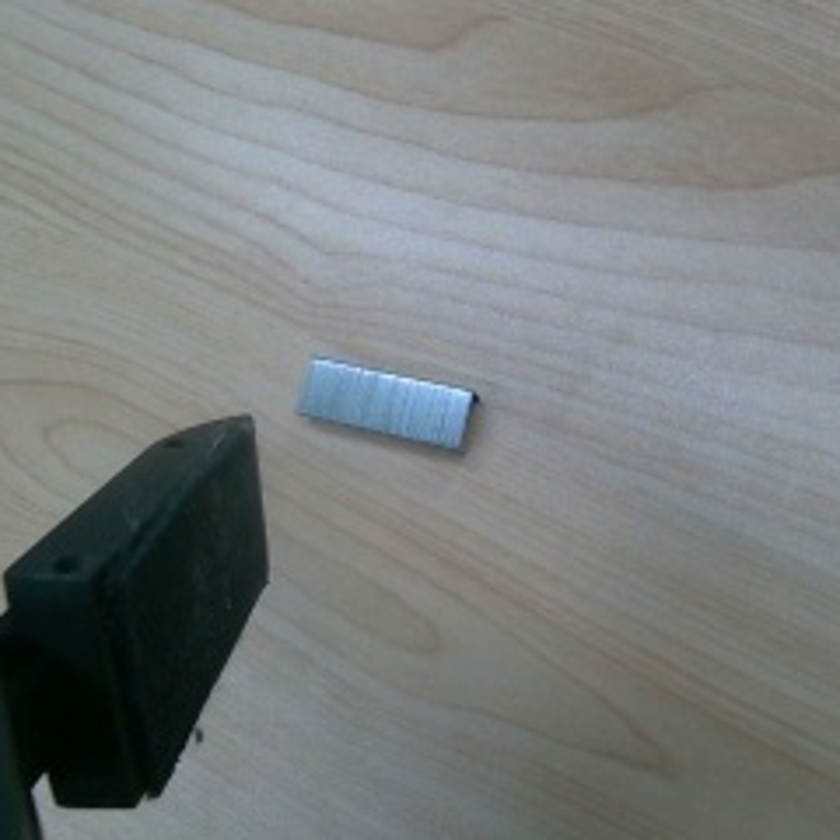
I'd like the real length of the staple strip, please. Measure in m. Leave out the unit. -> 0.036
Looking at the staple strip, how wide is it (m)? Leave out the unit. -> 0.011
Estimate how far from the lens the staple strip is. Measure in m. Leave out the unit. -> 0.155
